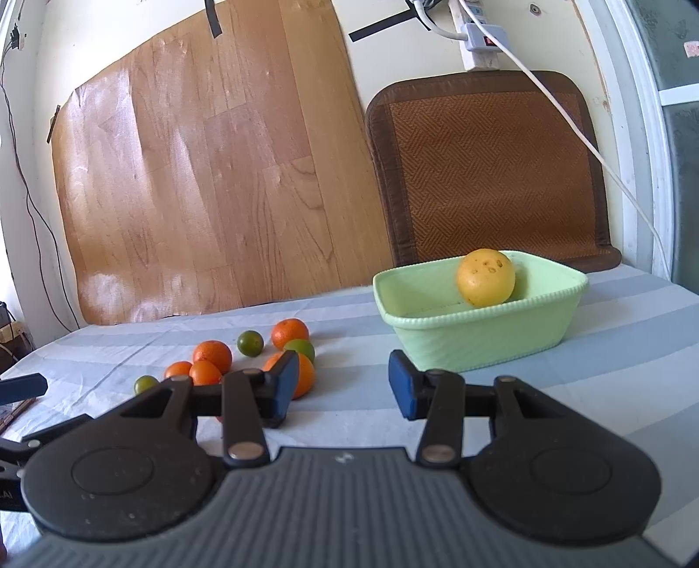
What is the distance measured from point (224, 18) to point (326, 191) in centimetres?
39.0

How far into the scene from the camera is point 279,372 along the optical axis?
108 millimetres

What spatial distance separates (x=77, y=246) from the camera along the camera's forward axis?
613 millimetres

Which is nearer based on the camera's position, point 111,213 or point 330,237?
point 330,237

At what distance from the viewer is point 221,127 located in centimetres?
48.3

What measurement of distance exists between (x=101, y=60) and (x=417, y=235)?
79.0 cm

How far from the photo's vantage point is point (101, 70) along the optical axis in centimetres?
46.2

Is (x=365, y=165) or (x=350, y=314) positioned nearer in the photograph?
(x=350, y=314)

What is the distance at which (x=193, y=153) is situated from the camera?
503 millimetres

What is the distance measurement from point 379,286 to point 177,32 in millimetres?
606

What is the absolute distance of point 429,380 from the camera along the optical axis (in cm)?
9.6

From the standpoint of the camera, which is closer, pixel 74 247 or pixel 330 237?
pixel 330 237

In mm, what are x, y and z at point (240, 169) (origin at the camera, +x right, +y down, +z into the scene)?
(-166, -184, 500)

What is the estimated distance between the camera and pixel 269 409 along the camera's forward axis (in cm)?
9.2

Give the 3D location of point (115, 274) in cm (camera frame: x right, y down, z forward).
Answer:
(-50.8, -1.4, 60.9)

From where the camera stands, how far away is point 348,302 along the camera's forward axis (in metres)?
0.467

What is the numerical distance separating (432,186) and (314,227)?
0.193 meters
